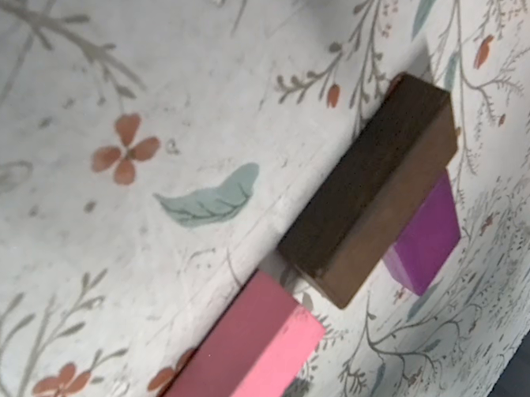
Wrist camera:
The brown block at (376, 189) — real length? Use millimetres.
60 mm.
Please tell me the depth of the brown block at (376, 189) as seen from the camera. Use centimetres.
13.8 cm.
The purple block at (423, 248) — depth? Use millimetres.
185 mm.
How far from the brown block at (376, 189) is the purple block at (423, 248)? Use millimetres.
58 mm.
